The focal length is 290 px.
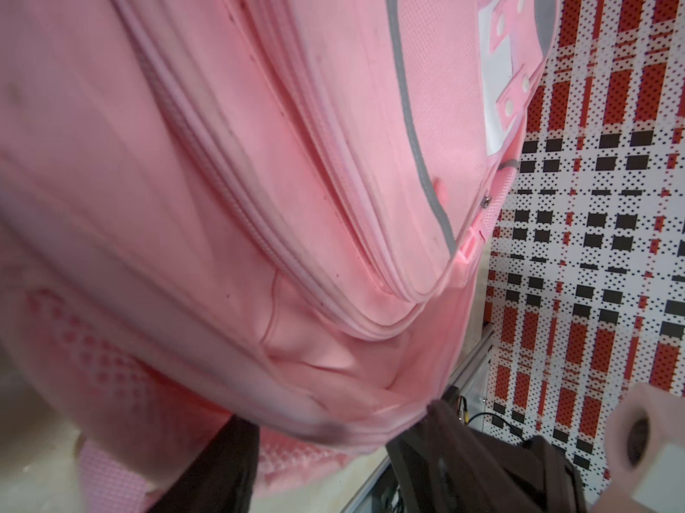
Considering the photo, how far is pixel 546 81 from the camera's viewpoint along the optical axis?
0.472m

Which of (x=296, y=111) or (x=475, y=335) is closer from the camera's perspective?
(x=296, y=111)

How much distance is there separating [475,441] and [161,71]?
4.48 inches

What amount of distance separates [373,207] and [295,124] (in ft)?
0.143

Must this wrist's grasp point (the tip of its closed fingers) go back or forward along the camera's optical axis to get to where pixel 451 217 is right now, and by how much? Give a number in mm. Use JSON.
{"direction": "forward", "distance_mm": 91}

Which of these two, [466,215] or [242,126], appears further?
[466,215]

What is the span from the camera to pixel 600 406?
1.625ft

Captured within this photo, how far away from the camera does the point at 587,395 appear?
19.87 inches

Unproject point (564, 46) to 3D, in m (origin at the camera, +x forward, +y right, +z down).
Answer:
(0.452, 0.347, -0.309)

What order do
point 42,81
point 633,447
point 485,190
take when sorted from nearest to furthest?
point 42,81 → point 633,447 → point 485,190

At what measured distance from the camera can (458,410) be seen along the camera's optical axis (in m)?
0.397

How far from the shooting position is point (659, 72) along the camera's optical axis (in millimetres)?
395

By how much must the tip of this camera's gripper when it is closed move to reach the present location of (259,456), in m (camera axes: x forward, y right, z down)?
(-0.004, -0.025, 0.010)

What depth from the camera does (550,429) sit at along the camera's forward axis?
548 millimetres

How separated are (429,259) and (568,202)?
45.5 centimetres

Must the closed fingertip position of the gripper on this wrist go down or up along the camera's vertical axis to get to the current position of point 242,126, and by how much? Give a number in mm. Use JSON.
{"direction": "up", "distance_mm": 82}

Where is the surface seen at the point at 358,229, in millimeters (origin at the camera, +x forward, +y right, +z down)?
(122, 7, -11)

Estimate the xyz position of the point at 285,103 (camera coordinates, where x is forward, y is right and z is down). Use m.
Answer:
(0.085, -0.017, -0.043)

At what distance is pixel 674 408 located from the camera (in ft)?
0.341

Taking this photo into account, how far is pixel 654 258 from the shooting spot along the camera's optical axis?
42.6cm

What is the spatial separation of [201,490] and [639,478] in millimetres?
137

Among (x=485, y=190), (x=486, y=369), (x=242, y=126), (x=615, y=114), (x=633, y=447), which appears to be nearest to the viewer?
(x=242, y=126)

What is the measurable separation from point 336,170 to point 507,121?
0.206 metres

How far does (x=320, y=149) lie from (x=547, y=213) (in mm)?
542

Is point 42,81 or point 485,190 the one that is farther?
point 485,190

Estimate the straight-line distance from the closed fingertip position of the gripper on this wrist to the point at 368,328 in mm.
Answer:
56

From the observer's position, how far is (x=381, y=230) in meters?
0.126
